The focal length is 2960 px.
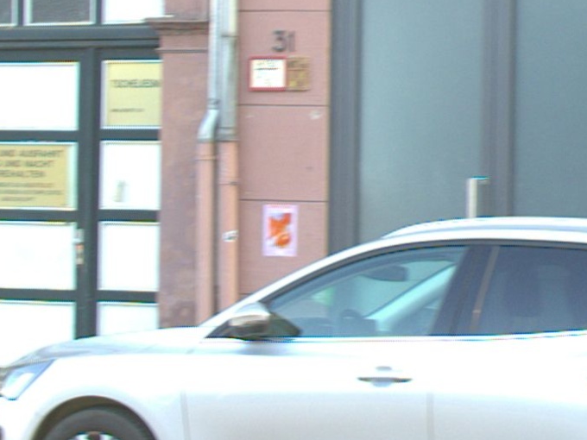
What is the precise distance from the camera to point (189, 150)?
57.9 ft

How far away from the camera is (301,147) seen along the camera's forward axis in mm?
17269

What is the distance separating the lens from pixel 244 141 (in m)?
17.4

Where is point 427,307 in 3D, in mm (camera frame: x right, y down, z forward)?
(616, 398, 13530)

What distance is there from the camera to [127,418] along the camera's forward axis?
1259 cm

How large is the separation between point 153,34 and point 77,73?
61 centimetres

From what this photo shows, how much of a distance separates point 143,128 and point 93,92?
0.44 meters

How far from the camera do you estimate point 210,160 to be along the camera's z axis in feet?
57.8

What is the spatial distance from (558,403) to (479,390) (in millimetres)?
336

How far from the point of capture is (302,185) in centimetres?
1727

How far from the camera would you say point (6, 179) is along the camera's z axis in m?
18.6

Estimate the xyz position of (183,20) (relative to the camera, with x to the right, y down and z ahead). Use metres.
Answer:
(-0.66, -1.19, 17.73)

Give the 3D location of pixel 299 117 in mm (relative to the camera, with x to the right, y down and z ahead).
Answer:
(39, -596, 17298)

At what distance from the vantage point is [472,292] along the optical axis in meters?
13.5

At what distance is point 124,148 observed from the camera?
18.0 m

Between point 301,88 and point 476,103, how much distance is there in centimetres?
111
